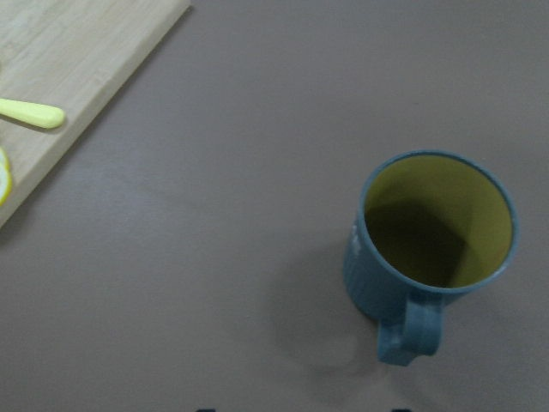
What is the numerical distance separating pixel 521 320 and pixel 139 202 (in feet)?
0.985

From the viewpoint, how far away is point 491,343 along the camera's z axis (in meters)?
0.270

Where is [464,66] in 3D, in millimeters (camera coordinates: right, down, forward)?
(186, -138, 389)

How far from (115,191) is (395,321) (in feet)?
0.789

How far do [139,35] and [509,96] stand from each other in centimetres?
36.3

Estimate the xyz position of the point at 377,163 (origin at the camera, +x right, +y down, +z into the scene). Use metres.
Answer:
(0.088, -0.038, 0.340)

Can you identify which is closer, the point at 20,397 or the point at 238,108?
the point at 20,397

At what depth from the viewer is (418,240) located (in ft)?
0.981

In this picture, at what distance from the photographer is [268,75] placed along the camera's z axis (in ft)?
1.281

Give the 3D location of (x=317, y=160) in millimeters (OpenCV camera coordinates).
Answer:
(37, -41, 343)

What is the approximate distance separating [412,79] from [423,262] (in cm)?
18.8

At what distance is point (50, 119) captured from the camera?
0.341 meters

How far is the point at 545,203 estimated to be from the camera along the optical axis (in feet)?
1.044

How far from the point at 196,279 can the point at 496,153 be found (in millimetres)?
272

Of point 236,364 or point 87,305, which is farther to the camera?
point 87,305

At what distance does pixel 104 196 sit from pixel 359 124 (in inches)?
9.07

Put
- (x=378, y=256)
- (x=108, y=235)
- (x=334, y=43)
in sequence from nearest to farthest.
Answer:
1. (x=378, y=256)
2. (x=108, y=235)
3. (x=334, y=43)

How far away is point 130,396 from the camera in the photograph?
0.260m

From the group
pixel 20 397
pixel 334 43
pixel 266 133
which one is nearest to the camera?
pixel 20 397

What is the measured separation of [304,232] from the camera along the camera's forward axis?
1.024ft

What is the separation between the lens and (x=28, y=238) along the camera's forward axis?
12.40 inches

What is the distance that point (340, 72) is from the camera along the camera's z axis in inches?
15.35

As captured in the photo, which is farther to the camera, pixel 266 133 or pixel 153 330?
pixel 266 133
